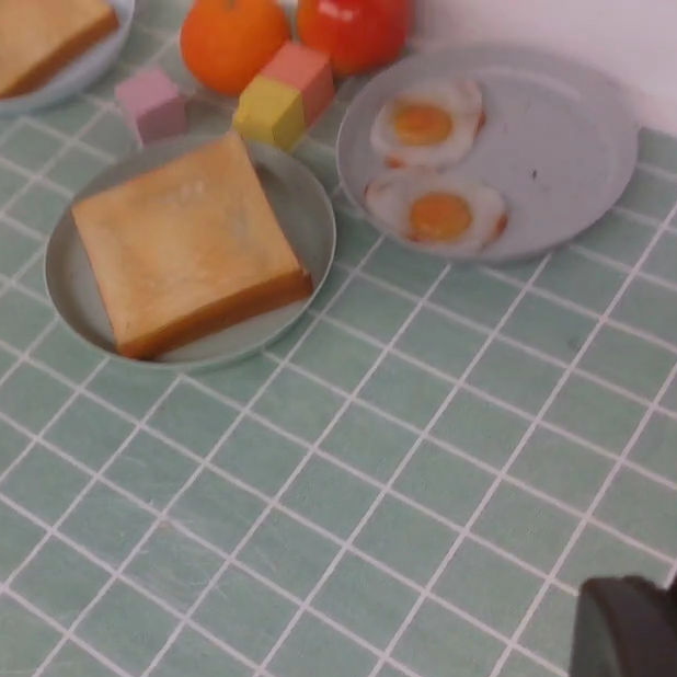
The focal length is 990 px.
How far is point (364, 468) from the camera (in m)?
0.553
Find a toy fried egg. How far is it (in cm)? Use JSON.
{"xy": [428, 122], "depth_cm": 66.9}
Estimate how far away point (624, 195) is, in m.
0.628
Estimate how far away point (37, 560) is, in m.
0.552
